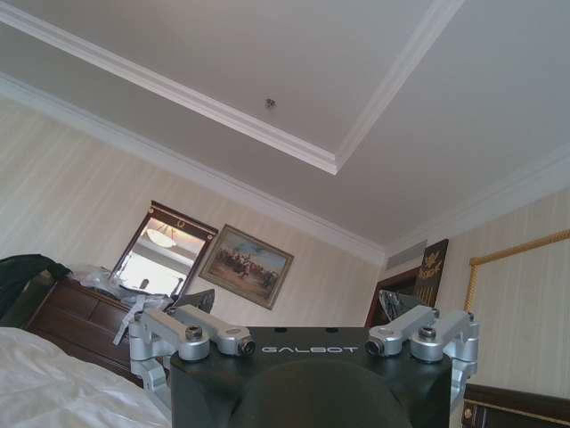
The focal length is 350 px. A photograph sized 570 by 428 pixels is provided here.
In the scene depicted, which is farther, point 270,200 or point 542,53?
point 270,200

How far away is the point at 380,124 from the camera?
7.798 feet

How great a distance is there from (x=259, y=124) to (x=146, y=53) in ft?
3.463

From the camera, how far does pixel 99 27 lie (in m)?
2.694

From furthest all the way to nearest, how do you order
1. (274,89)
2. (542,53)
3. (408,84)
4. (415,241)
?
(415,241) → (274,89) → (408,84) → (542,53)

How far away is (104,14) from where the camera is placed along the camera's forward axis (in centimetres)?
255.7

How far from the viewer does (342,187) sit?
127.23 inches

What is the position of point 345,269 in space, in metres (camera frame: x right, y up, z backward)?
(0.704, -0.585, -3.851)

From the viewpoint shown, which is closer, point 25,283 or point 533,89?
point 533,89

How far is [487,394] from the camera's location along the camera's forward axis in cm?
167.0

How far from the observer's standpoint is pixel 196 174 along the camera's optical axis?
3.878 m

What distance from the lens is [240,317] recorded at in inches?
136.24

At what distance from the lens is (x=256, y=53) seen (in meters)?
2.355

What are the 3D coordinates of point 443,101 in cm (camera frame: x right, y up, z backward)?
(95.1, 67.6, -202.5)

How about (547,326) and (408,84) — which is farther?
(408,84)

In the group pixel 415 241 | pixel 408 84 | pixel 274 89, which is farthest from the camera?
pixel 415 241

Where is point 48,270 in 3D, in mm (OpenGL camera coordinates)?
(-1794, -416, -2659)

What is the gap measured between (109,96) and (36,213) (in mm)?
1367

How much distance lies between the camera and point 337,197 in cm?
341.0

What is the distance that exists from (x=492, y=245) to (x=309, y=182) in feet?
5.405

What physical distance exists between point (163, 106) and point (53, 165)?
1.481 metres

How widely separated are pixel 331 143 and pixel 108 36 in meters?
1.986

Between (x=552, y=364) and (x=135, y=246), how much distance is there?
10.813 ft
